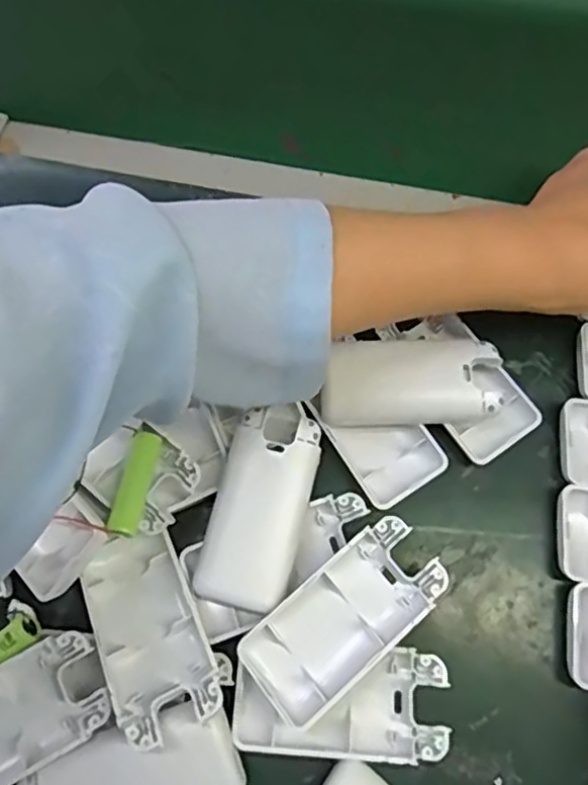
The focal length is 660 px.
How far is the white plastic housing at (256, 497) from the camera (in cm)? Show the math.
Endpoints: (293, 406), (234, 609)
Physical span ≈ 10.3 cm
Apparent span = √((293 - 234)² + (609 - 406)²) = 211 px
Distance = focal length × physical span / apparent span = 660 × 10.3 / 211 = 32.2 cm
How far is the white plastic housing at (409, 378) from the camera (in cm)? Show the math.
Endpoints: (319, 401), (497, 396)
Physical span ≈ 9.4 cm
Apparent span = √((497 - 319)² + (401 - 396)²) = 178 px
Distance = focal length × physical span / apparent span = 660 × 9.4 / 178 = 34.9 cm
